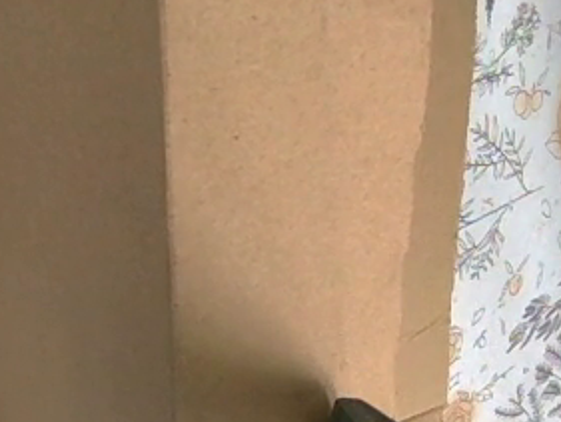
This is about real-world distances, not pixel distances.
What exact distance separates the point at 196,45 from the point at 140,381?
0.05 meters

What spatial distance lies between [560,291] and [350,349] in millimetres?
282

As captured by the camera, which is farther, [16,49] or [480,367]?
[480,367]

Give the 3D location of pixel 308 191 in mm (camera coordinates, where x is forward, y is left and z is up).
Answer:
(131, -4, 3)

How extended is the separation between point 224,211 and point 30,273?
5.2 cm

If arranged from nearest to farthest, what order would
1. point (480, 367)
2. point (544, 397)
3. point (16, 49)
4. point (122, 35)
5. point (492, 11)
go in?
point (122, 35) < point (16, 49) < point (492, 11) < point (480, 367) < point (544, 397)

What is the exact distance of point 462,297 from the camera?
349mm

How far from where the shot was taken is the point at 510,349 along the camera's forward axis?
1.264 feet

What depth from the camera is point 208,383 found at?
0.13m

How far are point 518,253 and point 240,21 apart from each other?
277mm

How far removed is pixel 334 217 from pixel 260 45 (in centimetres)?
3.0

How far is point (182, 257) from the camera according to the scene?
4.73 inches

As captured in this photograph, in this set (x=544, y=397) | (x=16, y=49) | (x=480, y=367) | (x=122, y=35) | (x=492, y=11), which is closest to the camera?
(x=122, y=35)

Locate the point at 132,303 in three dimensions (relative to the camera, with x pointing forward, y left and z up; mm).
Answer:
(129, 23, -14)

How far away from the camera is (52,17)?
0.13 meters

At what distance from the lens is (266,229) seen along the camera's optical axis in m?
0.13

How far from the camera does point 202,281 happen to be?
0.12 metres

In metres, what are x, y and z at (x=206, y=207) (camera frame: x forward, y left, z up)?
(0.121, 0.011, 0.000)

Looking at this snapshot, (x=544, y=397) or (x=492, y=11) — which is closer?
(x=492, y=11)

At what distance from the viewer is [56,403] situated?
0.519ft

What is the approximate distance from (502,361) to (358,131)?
0.895ft

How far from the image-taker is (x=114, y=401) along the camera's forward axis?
0.14 m

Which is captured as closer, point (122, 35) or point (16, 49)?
point (122, 35)
